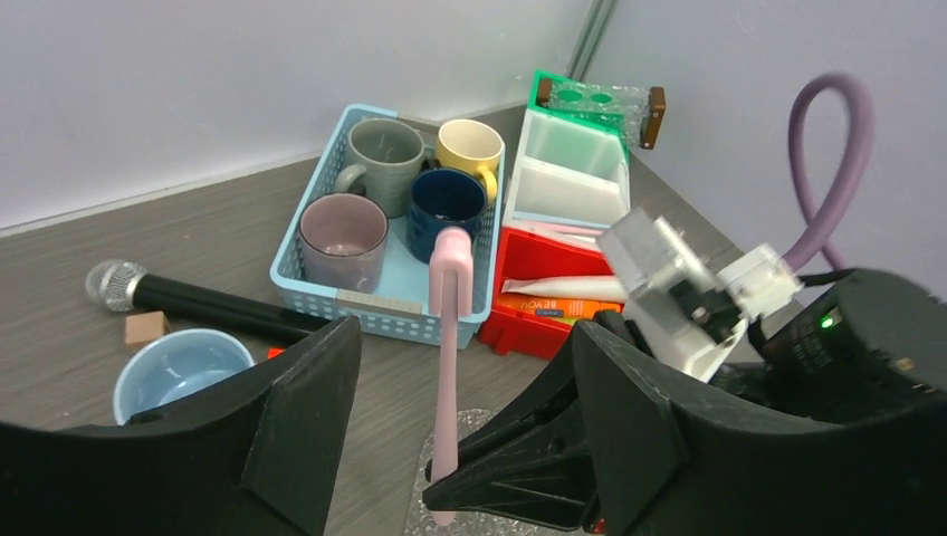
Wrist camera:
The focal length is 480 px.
Approach-axis distance from fingertips to the blue mug at (448, 194), please.
A) 21.6 inches
B) 32.7 inches
C) 9.4 inches
D) 14.3 inches
=> D)
How far away from the fingertips is the pink toothbrush?
A) 1.1 inches
B) 0.5 inches
=> A)
Camera view: the blue mug at (448, 194) left or right of the gripper?
A) right
B) left
=> B)
In the approach direction, what's the distance between the fingertips and the microphone?
A) 7.6 inches
B) 16.1 inches
C) 1.7 inches
D) 3.6 inches
=> A)
Can you see if the microphone is left of the fingertips?
A) No
B) Yes
=> B)
